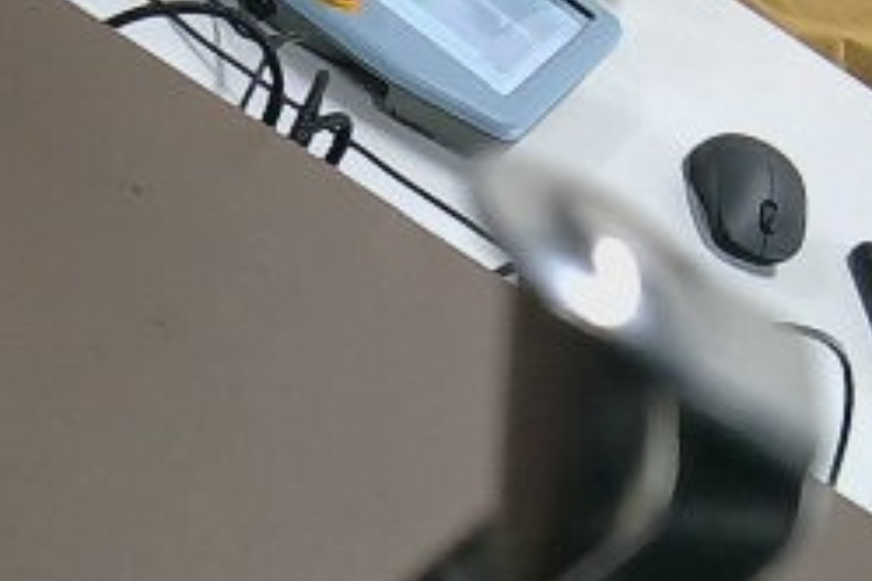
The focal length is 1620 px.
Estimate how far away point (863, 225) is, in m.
1.058
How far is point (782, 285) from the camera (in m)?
0.943
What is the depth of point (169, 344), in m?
0.491
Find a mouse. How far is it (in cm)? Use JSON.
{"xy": [747, 187], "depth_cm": 95.5}
